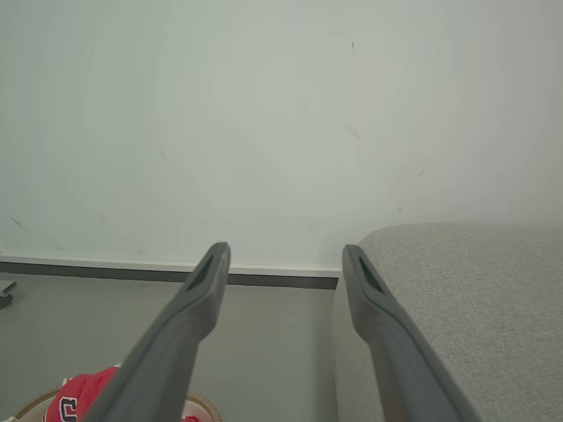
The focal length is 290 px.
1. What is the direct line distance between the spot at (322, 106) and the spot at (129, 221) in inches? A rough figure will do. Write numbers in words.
Twenty-two inches
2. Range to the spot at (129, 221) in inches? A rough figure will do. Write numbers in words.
Thirty inches
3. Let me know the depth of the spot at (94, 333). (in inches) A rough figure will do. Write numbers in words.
Twenty-six inches
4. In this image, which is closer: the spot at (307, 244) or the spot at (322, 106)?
The spot at (322, 106)
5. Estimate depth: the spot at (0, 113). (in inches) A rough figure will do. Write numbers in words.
Twenty-six inches
